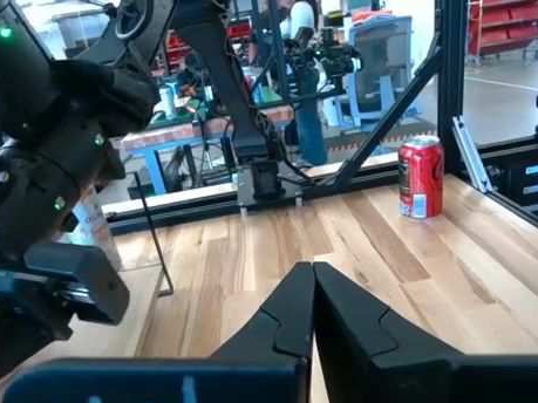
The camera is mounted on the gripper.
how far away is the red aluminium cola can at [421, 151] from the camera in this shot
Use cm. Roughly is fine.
56 centimeters.
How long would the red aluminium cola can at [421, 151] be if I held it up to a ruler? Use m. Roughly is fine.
0.13 meters.
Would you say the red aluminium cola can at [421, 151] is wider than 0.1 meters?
No.
